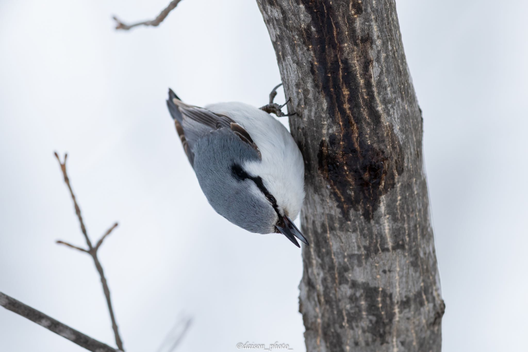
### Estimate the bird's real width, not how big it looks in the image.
71 mm

